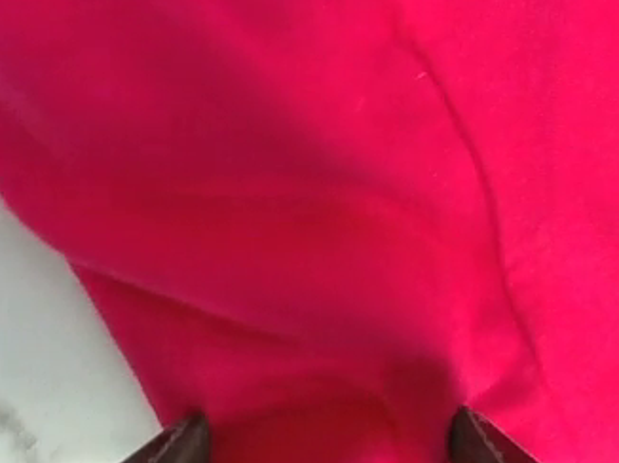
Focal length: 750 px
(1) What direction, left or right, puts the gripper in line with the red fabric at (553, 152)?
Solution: right
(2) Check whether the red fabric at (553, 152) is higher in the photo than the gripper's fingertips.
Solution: Yes
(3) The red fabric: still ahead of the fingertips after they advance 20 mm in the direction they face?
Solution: Yes
